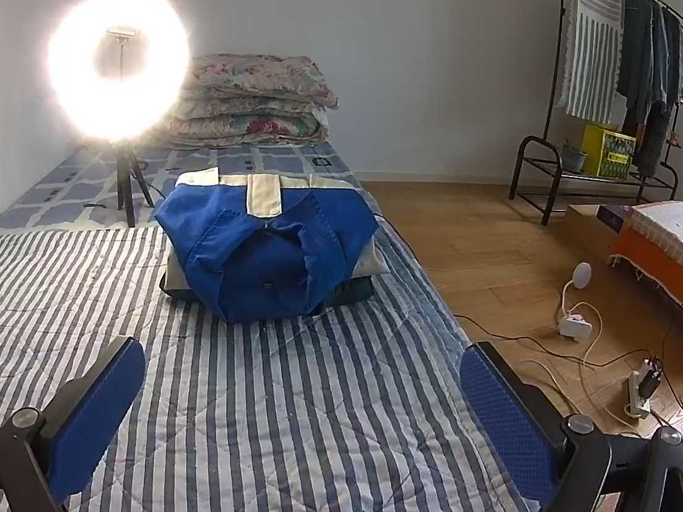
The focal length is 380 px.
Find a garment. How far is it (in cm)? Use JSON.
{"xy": [257, 251], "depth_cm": 47.2}
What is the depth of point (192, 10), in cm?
143.9
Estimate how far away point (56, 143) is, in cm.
105.4
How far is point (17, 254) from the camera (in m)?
0.630
